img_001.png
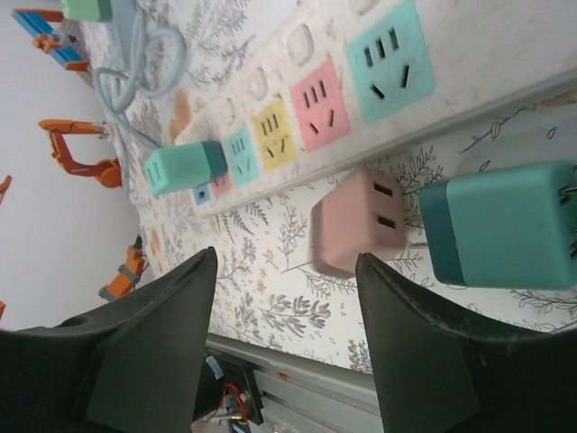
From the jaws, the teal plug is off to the right as seen in the photo.
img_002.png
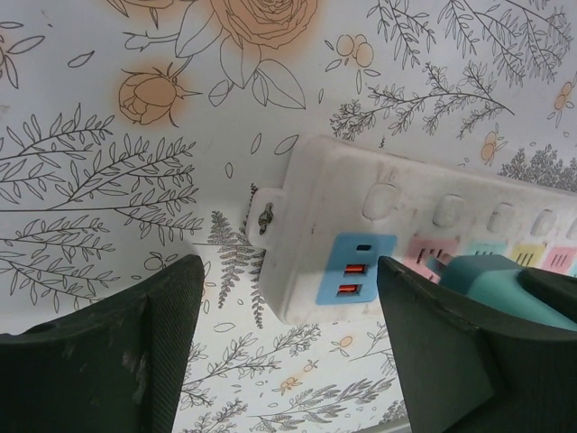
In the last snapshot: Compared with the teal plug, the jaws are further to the left in the image.
